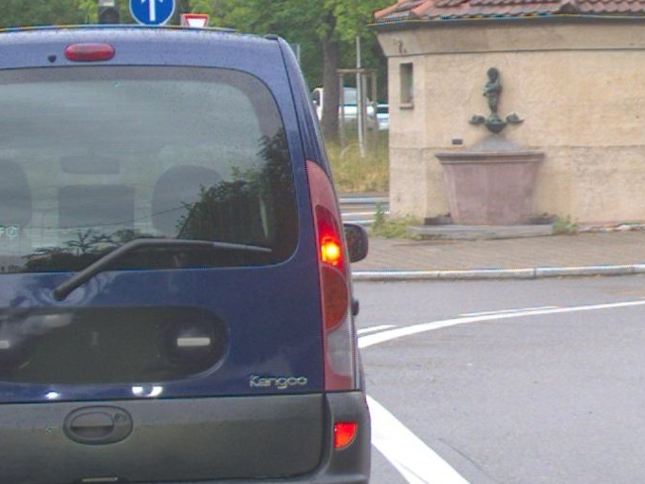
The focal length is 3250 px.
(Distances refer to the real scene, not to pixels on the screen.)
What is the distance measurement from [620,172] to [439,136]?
2797mm

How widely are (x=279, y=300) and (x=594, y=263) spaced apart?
24521 mm

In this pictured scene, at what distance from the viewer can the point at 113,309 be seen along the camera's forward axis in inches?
359

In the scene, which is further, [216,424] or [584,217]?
[584,217]

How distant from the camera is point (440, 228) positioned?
38.8 m

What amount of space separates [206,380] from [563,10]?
2971cm

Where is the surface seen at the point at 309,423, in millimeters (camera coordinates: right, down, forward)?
(-36, 505, 9135)

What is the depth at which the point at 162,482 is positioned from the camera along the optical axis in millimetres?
9114

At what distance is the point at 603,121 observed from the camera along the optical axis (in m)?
38.4

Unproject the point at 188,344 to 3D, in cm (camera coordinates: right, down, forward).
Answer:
(-37, 29, 915)

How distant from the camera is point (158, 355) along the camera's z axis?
29.9 feet

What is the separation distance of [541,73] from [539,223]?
5.96 feet

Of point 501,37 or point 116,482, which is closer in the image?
point 116,482

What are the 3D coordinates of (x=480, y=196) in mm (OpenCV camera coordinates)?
(1897, -534, 39074)

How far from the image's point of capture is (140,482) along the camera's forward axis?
30.1 feet

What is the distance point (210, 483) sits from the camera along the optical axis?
30.1 ft

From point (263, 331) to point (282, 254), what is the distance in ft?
0.77

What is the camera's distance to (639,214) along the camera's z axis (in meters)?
38.5

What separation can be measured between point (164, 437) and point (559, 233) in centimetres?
2895

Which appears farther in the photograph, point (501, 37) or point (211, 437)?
point (501, 37)

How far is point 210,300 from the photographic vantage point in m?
9.12
